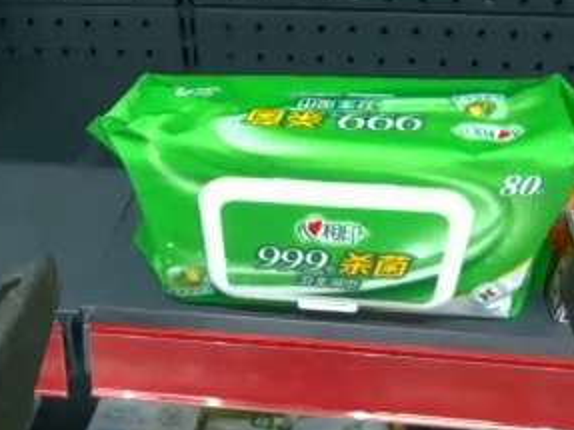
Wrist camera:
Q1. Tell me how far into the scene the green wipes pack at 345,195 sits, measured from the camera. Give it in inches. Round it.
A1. 11 in.

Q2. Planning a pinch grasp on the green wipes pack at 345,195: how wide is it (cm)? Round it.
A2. 11 cm.

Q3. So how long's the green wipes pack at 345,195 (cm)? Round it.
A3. 19 cm.

